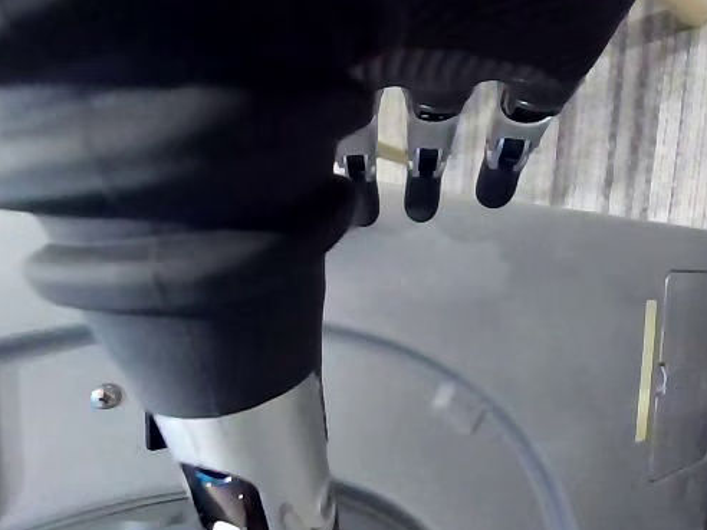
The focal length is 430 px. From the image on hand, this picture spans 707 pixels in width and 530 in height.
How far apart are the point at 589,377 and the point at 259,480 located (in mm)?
265

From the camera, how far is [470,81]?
7.5 centimetres

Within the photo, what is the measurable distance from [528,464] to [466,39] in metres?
0.239

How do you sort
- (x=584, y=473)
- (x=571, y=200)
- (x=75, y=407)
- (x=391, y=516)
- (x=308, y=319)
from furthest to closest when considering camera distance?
(x=571, y=200) → (x=584, y=473) → (x=391, y=516) → (x=75, y=407) → (x=308, y=319)

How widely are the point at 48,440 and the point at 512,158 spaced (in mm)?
170

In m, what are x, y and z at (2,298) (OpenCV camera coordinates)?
(-0.098, 0.009, 0.123)

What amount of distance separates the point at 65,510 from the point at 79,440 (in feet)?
0.073

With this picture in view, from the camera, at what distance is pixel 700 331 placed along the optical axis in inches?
13.58

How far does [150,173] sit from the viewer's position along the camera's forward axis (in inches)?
1.79

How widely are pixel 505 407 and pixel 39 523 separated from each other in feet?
0.666

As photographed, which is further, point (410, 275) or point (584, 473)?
point (584, 473)

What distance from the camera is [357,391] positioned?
179 mm

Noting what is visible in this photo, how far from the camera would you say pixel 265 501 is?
62 mm

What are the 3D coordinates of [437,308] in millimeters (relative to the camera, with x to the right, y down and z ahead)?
(40, 20, 203)

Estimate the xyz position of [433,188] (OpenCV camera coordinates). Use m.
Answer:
(0.030, -0.028, 0.164)

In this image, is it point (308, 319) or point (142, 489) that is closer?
point (308, 319)

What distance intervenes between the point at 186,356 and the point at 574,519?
0.298 meters

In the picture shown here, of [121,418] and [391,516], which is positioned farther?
[391,516]

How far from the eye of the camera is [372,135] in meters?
0.134

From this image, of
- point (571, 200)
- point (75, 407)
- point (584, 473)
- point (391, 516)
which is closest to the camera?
point (75, 407)

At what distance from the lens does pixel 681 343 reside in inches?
12.95

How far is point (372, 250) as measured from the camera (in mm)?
187

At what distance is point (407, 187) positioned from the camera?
16.7cm
